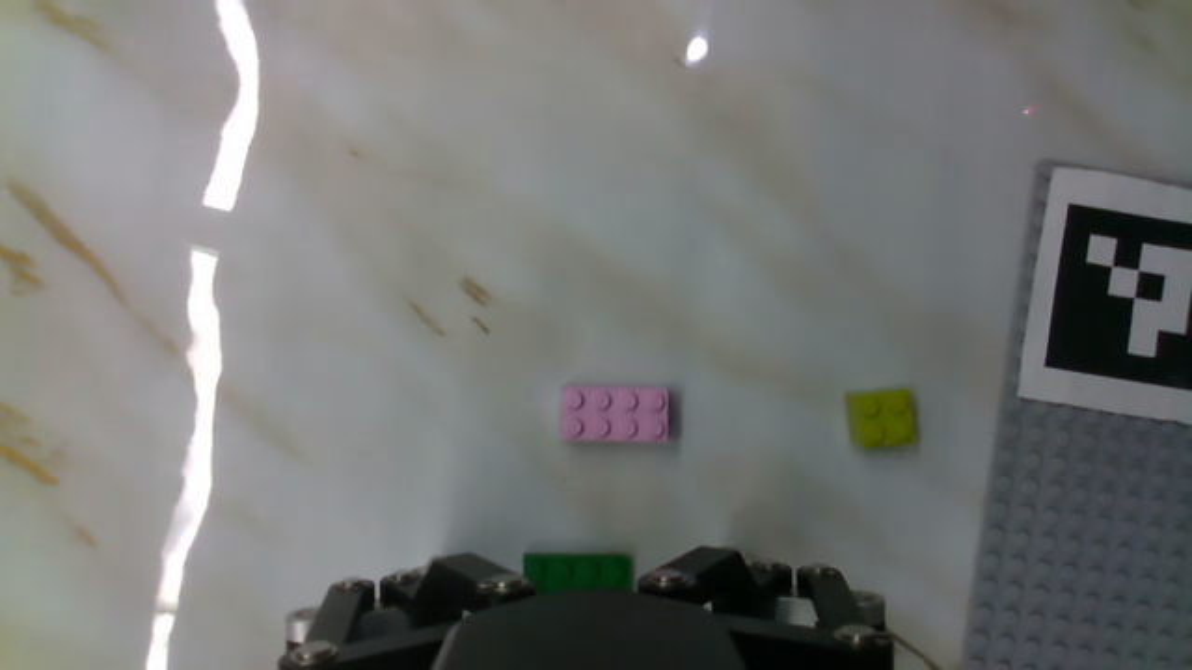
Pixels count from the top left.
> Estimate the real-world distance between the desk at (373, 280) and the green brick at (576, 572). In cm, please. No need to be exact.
11cm
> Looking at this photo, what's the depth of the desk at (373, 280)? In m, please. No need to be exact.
0.26m
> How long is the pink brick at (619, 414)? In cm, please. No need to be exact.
3cm
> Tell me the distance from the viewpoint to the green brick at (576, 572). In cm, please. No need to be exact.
25cm
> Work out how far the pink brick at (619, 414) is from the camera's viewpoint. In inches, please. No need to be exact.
10in
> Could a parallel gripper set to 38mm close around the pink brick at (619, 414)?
yes
